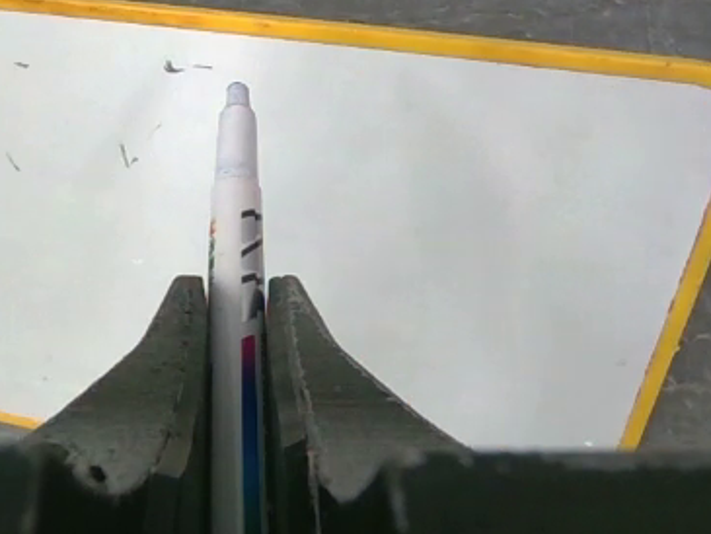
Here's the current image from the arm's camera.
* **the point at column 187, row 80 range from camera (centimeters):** 26.0
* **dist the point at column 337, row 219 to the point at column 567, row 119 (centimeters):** 7.9
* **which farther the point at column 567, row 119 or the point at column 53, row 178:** point at column 53, row 178
